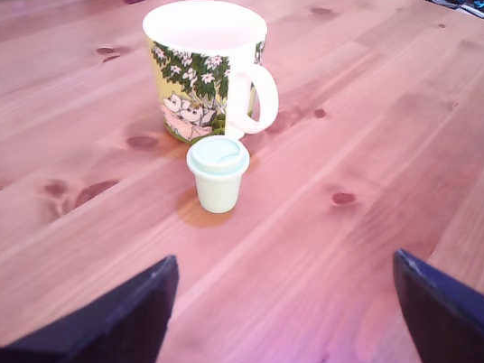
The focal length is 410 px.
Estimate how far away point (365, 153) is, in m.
0.313
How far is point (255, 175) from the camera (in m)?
0.286
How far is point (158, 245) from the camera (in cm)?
23.6
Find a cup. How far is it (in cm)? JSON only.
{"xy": [205, 42], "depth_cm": 31.5}
